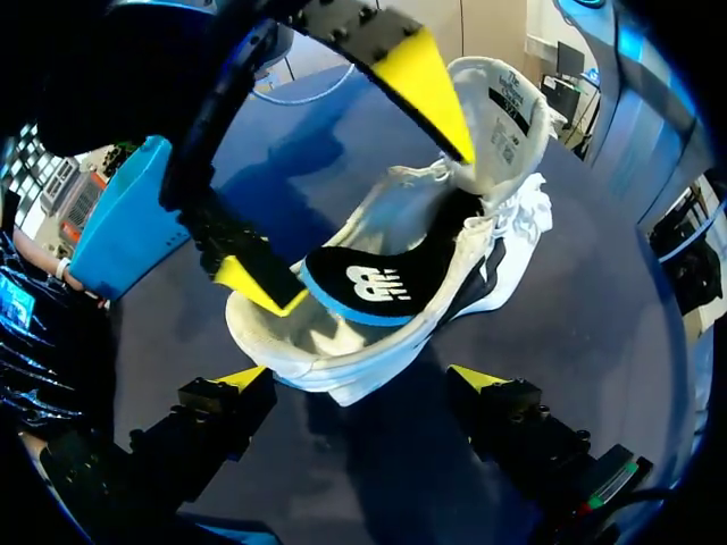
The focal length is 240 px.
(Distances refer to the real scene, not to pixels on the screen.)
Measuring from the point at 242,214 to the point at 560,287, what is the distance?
0.404m

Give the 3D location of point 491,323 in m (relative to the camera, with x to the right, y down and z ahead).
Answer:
(0.113, 0.039, 0.185)

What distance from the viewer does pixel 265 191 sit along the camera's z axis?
31.7cm

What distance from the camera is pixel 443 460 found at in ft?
0.465

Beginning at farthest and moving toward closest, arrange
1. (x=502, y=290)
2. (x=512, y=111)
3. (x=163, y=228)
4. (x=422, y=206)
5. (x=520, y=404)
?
(x=163, y=228), (x=502, y=290), (x=422, y=206), (x=512, y=111), (x=520, y=404)

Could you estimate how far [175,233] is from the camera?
0.285 metres

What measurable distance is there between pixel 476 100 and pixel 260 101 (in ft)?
2.545

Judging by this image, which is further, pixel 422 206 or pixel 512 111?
pixel 422 206

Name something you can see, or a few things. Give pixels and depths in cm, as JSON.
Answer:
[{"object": "tongue", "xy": [506, 112], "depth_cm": 8.1}]

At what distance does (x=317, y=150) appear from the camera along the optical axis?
0.341 meters

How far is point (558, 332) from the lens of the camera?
166 millimetres

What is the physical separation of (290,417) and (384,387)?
0.087 m

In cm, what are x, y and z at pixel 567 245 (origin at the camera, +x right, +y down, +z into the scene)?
(23.7, -3.7, 19.9)

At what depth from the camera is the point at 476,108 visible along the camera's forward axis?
0.097 meters

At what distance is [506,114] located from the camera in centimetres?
8.2

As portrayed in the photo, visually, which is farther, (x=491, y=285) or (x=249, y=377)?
(x=491, y=285)

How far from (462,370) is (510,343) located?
0.391 ft

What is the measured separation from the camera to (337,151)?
1.079 ft
